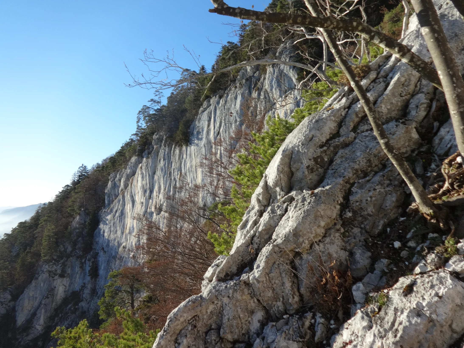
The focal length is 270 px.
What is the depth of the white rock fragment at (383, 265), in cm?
332.2
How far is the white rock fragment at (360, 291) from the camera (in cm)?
318.9
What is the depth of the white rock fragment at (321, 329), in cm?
325.2
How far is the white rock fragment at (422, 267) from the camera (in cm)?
289.5
